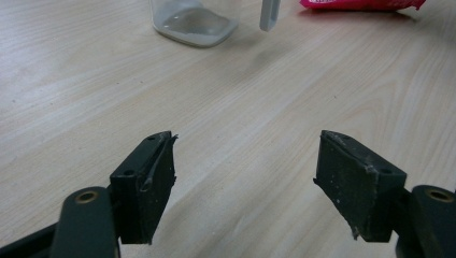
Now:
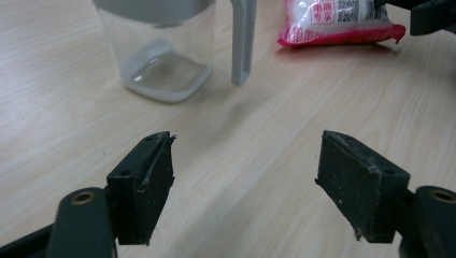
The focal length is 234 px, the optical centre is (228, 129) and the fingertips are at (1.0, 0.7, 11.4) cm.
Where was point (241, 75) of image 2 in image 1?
[269, 22]
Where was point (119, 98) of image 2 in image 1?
[153, 40]
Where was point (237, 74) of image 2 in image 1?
[265, 20]
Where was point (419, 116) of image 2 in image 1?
[435, 73]
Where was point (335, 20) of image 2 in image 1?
out of view
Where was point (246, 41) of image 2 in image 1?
out of view
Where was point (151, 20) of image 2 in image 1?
out of view
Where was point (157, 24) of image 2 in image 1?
out of view
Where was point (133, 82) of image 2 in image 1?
[165, 27]
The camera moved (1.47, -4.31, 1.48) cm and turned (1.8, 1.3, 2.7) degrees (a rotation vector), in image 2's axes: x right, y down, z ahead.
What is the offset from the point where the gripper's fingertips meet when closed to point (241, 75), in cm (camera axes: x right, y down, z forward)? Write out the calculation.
Match in image 1: (269, 22)
Lens distortion: small
Corrected for the turn = (269, 22) rotated by (-1.8, -1.3, -2.7) degrees = (258, 29)
Disparity in y = 29 - 75 = -46 px
Pixels from centre = 29 - 129 = -100 px
Depth = (focal length * move down - pixels from centre * move ahead) / disparity = (234 * (-4.31) - (-100) * 1.48) / (-46) = (-1008.54 - (-148)) / (-46) = -860.54 / (-46) = 18.7 cm
Right of the camera = (x - centre x) * depth / focal length = (241 - 228) * 18.7 / 234 = 1.0 cm
Down from the camera = (y - centre y) * depth / focal length = (75 - 129) * 18.7 / 234 = -4.3 cm
Offset = (right, down, depth) - fingertips = (1.0, -4.3, 18.7) - (1.0, 0.7, 11.4) = (0.0, -5.0, 7.3) cm
Between the fingers? no
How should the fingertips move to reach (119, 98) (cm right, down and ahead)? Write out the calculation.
Match in image 1: (153, 40)
Lens distortion: small
Corrected for the turn = (153, 40) rotated by (-1.8, -1.3, -2.7) degrees = (144, 51)
Disparity in y = 51 - 98 = -47 px
Pixels from centre = 51 - 129 = -78 px
Depth = (focal length * move down - pixels from centre * move ahead) / disparity = (234 * (-4.31) - (-78) * 1.48) / (-47) = (-1008.54 - (-115.44)) / (-47) = -893.1 / (-47) = 19.0 cm
Right of the camera = (x - centre x) * depth / focal length = (119 - 228) * 19.0 / 234 = -8.9 cm
Down from the camera = (y - centre y) * depth / focal length = (98 - 129) * 19.0 / 234 = -2.5 cm
Offset = (right, down, depth) - fingertips = (-8.9, -2.5, 19.0) - (1.0, 0.7, 11.4) = (-9.9, -3.2, 7.6) cm
Between the fingers? no
